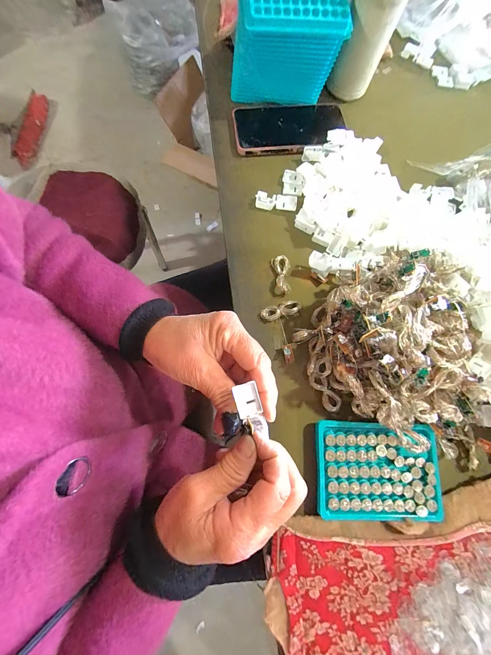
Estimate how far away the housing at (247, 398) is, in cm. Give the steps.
Opposite edges: (242, 383), (253, 418)
Actual span ~ 2.9 cm
Apparent span = sqrt((253 - 242)**2 + (418 - 383)**2) = 37 px
Focal length ~ 270 px
Distance = focal length * actual span / apparent span = 270 * 2.9 / 37 = 21.2 cm
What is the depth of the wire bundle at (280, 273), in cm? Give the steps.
Opposite edges: (279, 255), (284, 295)
Actual span ~ 5.2 cm
Apparent span = sqrt((284 - 279)**2 + (295 - 255)**2) = 40 px
Distance = focal length * actual span / apparent span = 270 * 5.2 / 40 = 35.1 cm
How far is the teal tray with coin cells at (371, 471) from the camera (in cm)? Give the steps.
Opposite edges: (317, 471), (439, 471)
Actual span ~ 13.2 cm
Apparent span = 439 - 317 = 122 px
Distance = focal length * actual span / apparent span = 270 * 13.2 / 122 = 29.2 cm
